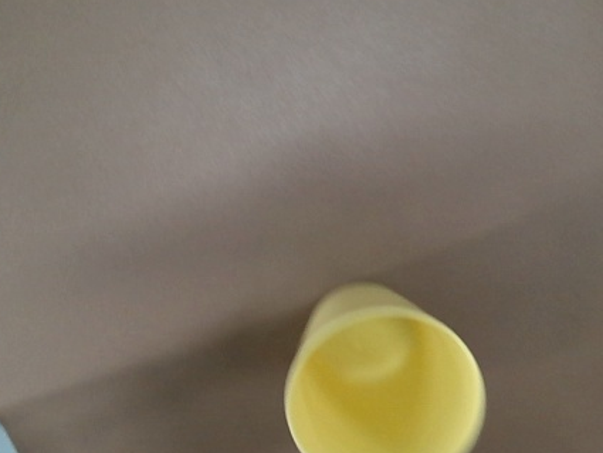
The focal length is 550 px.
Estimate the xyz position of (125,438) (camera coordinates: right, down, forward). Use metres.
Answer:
(-0.099, 0.118, 0.299)

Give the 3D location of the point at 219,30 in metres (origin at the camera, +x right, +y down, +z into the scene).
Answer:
(-0.039, -0.092, 0.267)

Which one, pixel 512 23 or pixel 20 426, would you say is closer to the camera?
pixel 512 23

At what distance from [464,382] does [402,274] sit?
0.07 metres

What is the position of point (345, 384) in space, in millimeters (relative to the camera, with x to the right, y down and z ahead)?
(23, 84, 287)

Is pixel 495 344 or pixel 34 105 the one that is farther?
pixel 495 344

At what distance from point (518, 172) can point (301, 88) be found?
11.6 cm

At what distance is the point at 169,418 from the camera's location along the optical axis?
0.974 ft

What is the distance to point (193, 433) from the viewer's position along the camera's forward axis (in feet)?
0.98

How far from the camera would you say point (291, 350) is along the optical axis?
0.29 meters

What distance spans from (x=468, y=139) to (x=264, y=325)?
0.460 feet

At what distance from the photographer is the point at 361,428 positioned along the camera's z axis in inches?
10.11

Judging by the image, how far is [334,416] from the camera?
26.0 centimetres

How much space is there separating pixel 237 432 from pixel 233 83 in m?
0.19

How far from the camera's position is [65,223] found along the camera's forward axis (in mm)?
280

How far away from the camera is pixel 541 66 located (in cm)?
27.0

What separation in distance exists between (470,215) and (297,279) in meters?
0.09

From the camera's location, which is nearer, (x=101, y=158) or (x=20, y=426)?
(x=101, y=158)

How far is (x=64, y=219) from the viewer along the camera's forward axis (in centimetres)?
28.0

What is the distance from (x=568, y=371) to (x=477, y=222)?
0.327ft

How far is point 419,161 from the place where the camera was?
10.88 inches
